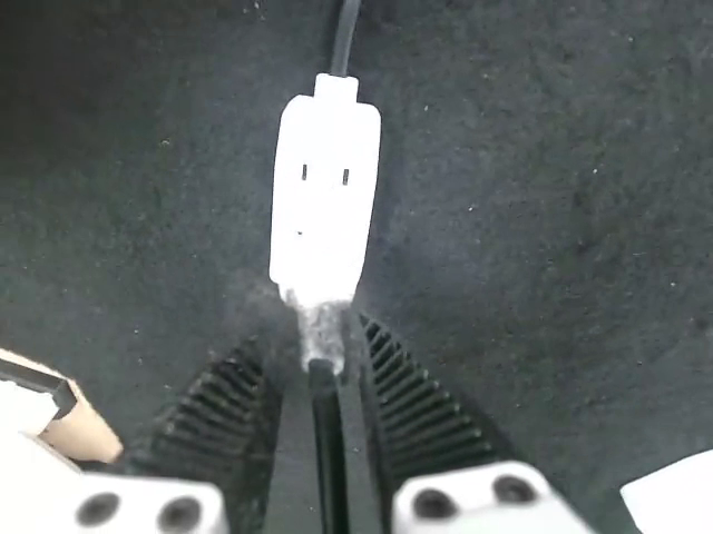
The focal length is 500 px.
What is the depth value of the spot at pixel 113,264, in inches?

7.2 in.

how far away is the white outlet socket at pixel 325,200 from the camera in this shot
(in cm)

13.8 cm.

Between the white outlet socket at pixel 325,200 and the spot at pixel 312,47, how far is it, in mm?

47 mm.

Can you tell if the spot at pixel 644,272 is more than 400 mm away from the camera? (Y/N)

N.

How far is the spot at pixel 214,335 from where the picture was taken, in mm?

196 mm.

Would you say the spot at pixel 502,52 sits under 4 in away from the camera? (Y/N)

N.

